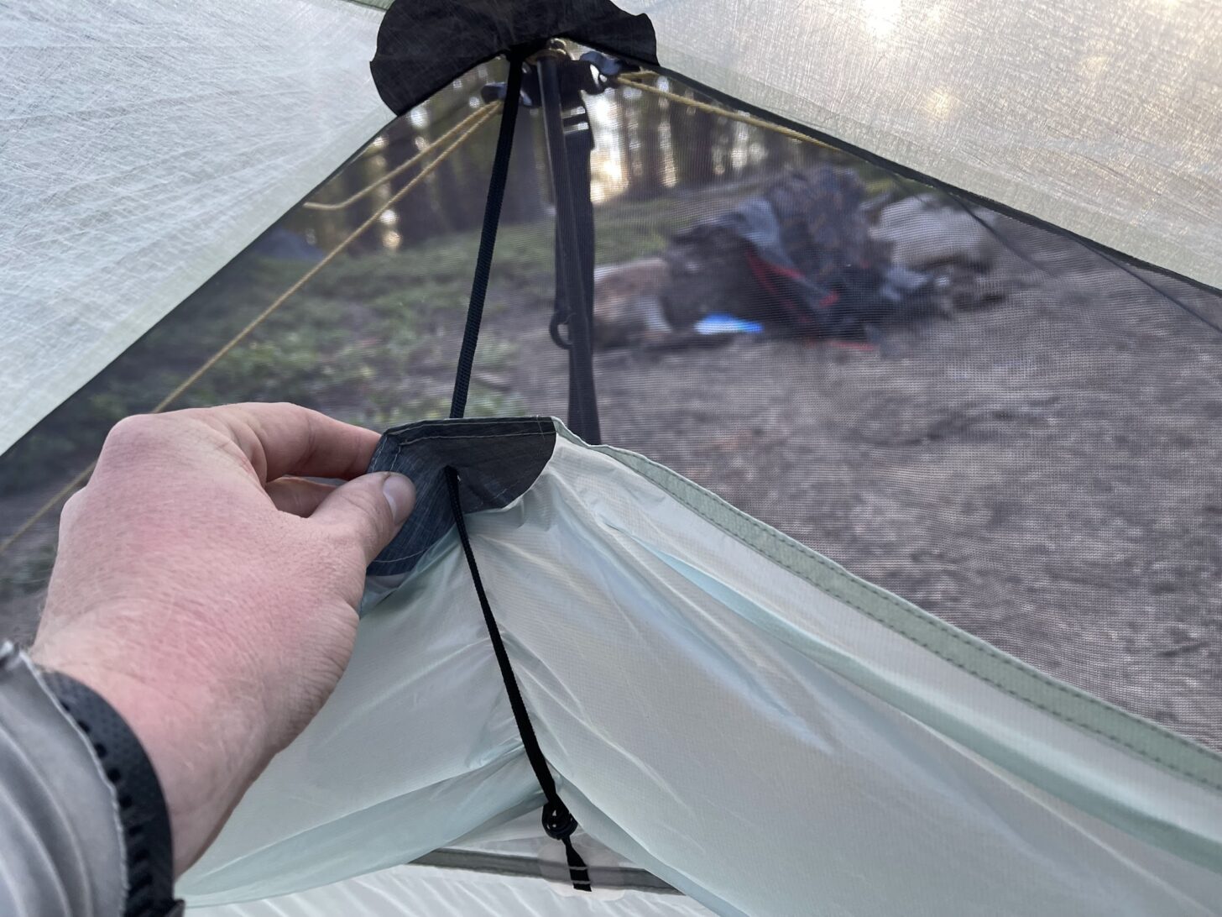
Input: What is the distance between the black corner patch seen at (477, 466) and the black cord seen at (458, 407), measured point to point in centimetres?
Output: Roughly 3.8 cm.
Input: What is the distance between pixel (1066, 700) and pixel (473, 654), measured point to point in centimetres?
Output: Roughly 23.2 cm.
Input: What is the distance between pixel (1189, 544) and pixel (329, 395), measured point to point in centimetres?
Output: Roughly 34.3 cm.
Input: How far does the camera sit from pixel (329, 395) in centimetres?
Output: The depth is 54.9 cm.
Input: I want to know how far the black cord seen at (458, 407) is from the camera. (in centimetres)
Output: Around 48.5 cm.
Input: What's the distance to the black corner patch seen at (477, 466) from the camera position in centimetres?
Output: It's about 45.6 cm away.
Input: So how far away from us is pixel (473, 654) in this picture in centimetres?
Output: It's roughly 51.3 cm from the lens.
